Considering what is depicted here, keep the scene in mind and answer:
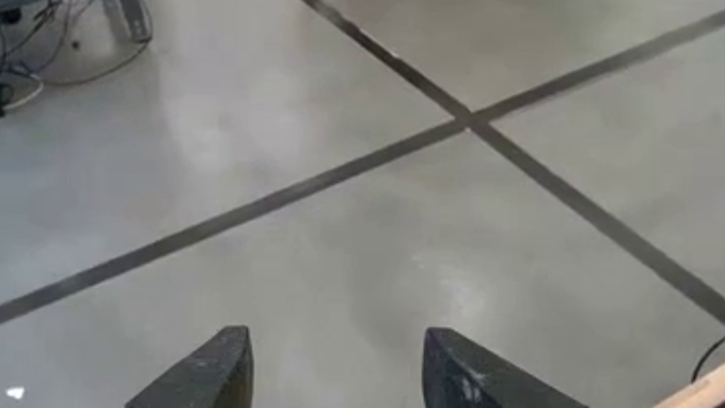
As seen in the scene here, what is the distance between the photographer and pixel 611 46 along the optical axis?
2.62m

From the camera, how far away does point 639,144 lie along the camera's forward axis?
2162 millimetres

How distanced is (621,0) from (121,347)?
8.115 ft

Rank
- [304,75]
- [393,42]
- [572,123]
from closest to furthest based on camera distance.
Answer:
[572,123] < [304,75] < [393,42]

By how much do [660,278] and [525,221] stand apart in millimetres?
376

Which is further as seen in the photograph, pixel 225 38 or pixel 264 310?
pixel 225 38

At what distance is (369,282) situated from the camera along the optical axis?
1731 mm

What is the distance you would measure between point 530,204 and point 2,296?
155.9 centimetres

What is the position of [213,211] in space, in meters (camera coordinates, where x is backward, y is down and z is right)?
(-1.956, 0.025, -0.467)

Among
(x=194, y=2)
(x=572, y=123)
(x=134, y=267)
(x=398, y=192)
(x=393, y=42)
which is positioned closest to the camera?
(x=134, y=267)

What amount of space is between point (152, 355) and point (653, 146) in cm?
166.1

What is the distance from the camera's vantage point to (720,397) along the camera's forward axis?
19.30 inches

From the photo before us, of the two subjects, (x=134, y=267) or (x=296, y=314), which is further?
(x=134, y=267)

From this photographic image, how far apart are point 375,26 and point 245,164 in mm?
1035

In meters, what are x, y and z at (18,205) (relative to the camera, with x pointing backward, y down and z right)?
(-1.997, 0.004, -1.141)

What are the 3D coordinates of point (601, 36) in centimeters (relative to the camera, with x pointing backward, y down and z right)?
(-267.4, -65.0, 92.5)

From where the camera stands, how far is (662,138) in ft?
7.14

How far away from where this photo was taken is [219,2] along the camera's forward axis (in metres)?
3.05

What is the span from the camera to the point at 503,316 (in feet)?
5.38

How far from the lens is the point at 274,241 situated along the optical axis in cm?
185.3

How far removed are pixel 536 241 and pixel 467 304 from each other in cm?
31.2

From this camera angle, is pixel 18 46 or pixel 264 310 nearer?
pixel 264 310

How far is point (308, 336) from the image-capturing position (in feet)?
5.25
